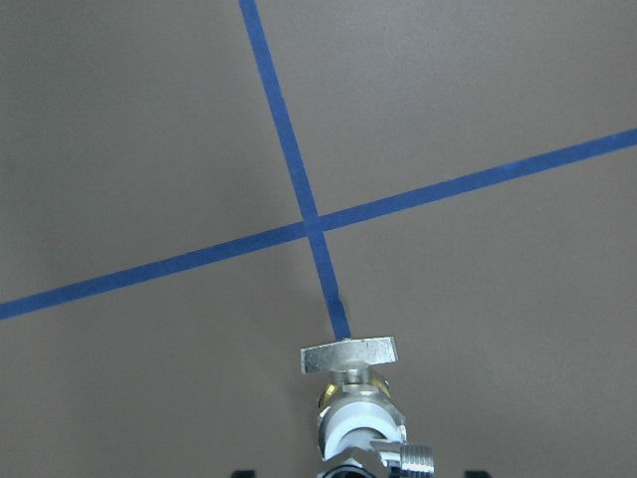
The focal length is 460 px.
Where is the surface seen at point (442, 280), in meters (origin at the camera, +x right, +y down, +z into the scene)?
(0.076, 0.026, 0.283)

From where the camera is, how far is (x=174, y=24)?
0.293 metres

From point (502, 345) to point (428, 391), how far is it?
0.175 feet

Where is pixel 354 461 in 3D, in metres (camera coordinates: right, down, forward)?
(0.013, 0.079, 0.162)

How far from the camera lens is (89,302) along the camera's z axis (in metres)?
0.291

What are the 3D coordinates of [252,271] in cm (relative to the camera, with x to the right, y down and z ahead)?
(-4.2, 2.1, 28.7)

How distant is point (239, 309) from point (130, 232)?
8.5 cm

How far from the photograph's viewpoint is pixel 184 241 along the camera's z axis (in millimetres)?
290

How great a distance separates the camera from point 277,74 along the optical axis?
291mm

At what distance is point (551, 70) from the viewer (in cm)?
28.4

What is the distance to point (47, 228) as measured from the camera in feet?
0.962

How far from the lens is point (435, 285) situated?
0.927 feet

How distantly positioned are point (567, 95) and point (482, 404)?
0.198 meters

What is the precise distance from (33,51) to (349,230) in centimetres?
23.6

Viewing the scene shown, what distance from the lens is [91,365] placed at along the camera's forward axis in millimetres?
289

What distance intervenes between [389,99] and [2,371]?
11.83 inches

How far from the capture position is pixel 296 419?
0.283 meters
